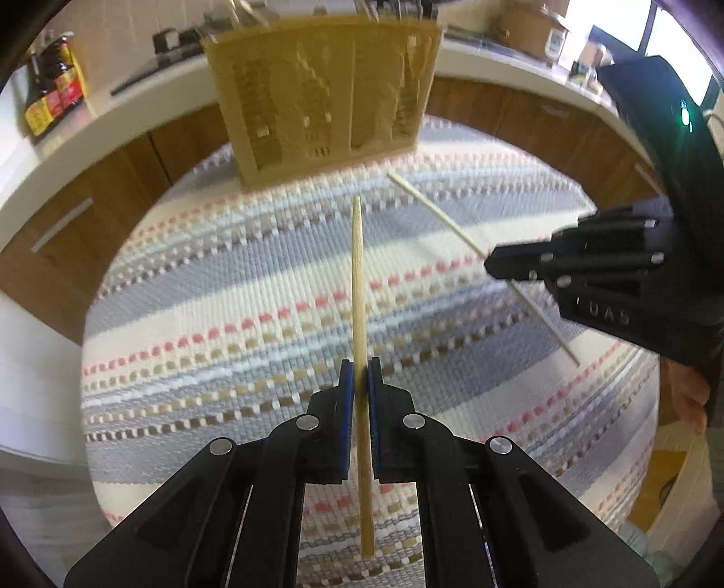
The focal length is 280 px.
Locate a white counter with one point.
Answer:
(113, 118)

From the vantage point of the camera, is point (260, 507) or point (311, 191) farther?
point (311, 191)

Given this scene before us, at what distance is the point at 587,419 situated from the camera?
0.152 m

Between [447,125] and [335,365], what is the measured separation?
1.055 feet

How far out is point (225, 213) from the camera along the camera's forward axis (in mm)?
212

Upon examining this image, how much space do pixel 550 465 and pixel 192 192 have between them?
385 mm

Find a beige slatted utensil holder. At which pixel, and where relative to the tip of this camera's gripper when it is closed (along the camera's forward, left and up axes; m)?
(326, 94), offset (0.035, 0.026, 0.189)

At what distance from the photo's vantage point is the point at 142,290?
17.6 centimetres

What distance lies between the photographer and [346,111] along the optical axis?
0.187 m

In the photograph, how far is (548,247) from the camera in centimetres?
12.8

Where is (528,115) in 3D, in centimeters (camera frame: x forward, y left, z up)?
(43.0, -36.7, 40.9)

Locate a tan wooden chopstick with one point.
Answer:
(359, 289)

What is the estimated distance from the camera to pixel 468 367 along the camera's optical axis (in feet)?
0.552

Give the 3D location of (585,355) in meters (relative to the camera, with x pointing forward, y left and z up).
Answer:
(0.175, -0.189, -0.046)

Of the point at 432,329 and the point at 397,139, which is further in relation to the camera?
the point at 397,139

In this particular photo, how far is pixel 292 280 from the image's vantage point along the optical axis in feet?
0.616

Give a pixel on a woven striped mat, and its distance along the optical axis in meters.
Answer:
(226, 281), 0.185 meters

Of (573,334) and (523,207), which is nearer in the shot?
(573,334)

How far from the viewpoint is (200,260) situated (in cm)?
19.1

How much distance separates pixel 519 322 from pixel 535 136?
622mm

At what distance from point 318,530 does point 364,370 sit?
10.7 cm
